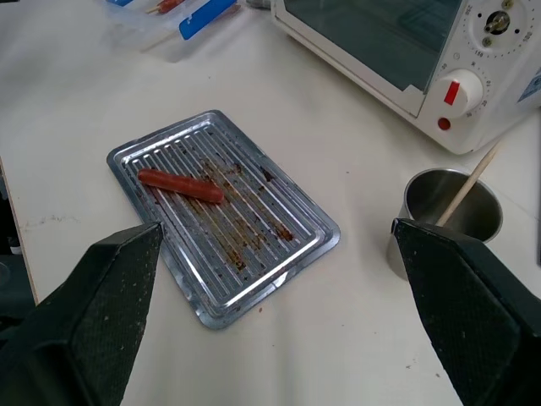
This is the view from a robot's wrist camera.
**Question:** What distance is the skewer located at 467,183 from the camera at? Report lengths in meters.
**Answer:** 0.23 m.

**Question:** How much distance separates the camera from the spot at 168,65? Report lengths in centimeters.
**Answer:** Somewhere near 47 cm.

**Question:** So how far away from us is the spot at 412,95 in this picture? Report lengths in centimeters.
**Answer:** Roughly 33 cm from the viewpoint.

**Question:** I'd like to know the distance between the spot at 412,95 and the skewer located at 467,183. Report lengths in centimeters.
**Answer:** Estimated: 14 cm.

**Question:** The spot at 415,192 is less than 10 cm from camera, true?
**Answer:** Nope.

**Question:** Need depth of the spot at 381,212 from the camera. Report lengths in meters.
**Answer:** About 0.32 m from the camera.

